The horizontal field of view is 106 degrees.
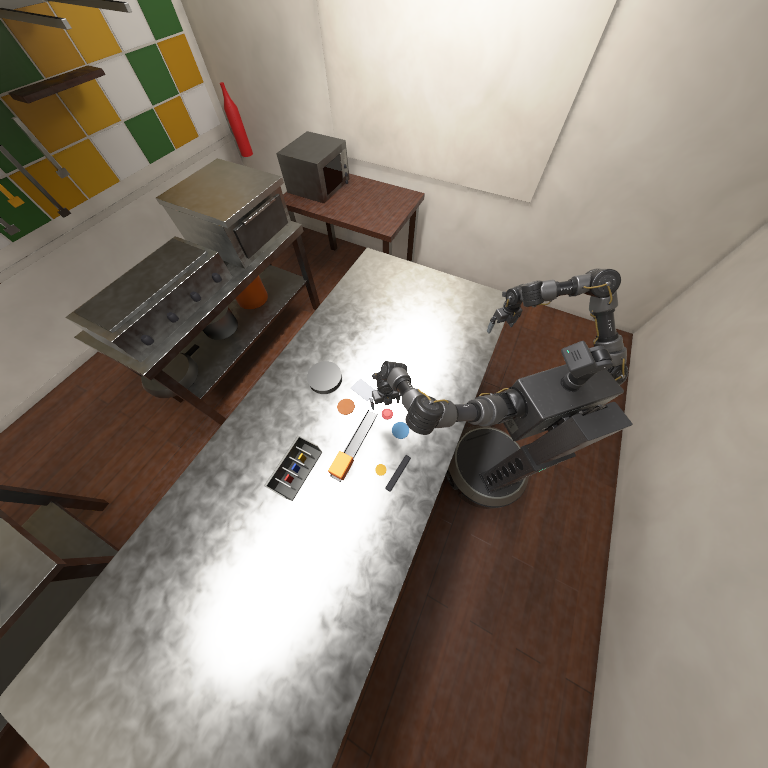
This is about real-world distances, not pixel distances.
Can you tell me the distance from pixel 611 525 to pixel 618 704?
91.9 cm

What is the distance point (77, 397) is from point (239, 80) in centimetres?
314.7

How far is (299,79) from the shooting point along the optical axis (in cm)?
232.9

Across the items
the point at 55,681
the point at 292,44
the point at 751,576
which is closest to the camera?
the point at 55,681

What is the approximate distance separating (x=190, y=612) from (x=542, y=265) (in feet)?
10.879

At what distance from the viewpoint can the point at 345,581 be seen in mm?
1093

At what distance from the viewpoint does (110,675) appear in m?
0.970

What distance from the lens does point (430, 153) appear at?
7.564 ft

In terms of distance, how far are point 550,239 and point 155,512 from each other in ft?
10.562

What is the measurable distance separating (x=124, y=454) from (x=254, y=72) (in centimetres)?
335.8

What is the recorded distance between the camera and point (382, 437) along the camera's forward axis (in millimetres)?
1366

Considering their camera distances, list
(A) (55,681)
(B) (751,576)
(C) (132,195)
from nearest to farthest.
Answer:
1. (A) (55,681)
2. (B) (751,576)
3. (C) (132,195)

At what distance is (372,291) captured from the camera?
1.833 metres

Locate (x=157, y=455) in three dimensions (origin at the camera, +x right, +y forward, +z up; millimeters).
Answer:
(-1766, 2219, -558)

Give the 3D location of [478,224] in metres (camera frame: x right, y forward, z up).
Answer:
(0.863, 2.598, 1.456)

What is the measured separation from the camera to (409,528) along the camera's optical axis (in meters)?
1.178

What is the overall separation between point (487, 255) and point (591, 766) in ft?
11.326

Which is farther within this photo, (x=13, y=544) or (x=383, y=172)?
(x=383, y=172)

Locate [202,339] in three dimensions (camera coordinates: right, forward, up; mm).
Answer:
(-1457, 2283, 357)

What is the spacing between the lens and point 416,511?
120.9 cm

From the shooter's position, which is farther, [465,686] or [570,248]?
[570,248]

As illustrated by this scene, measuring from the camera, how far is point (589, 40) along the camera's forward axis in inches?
60.68

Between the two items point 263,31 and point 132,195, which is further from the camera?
point 132,195
